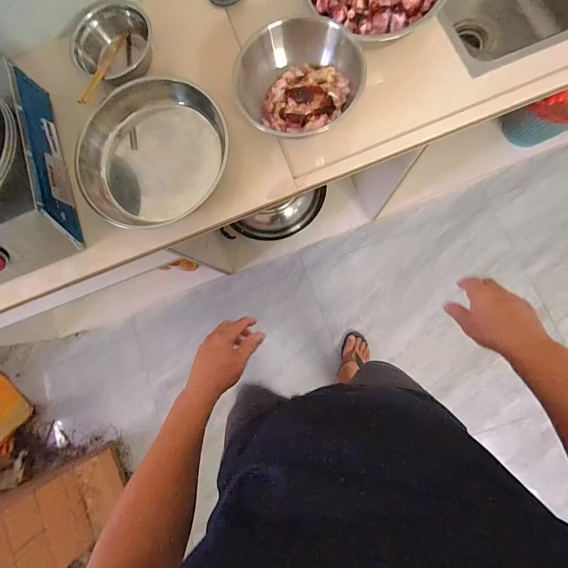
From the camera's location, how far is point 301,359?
1.325 metres

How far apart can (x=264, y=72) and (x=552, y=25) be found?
698 mm

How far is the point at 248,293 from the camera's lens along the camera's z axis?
135.2 centimetres

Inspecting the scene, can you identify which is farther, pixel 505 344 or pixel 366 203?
pixel 366 203

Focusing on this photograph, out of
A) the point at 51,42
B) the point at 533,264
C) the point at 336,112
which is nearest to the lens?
the point at 336,112

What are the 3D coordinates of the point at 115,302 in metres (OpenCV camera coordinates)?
(-0.752, 0.076, 1.411)

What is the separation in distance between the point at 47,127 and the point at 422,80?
0.763m

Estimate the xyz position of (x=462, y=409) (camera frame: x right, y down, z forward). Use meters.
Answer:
(0.673, 0.467, 1.303)

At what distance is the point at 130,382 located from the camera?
4.600 feet

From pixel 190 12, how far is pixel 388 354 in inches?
49.93

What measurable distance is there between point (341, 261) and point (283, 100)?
0.866 m

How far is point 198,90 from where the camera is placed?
21.30 inches

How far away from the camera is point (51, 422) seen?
1.411 meters

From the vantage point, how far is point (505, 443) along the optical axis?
123.6 centimetres

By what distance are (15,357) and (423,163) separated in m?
1.883

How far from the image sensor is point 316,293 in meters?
1.354

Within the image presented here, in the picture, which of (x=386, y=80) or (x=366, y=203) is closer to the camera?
(x=386, y=80)

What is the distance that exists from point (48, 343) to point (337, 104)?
154.1cm

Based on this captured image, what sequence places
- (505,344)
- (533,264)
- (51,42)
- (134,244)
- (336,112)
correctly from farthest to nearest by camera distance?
(533,264), (134,244), (51,42), (336,112), (505,344)

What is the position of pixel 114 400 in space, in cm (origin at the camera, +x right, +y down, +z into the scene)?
(-74.2, 50.3, 141.8)

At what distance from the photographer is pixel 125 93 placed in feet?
1.831

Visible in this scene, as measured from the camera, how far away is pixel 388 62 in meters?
0.666
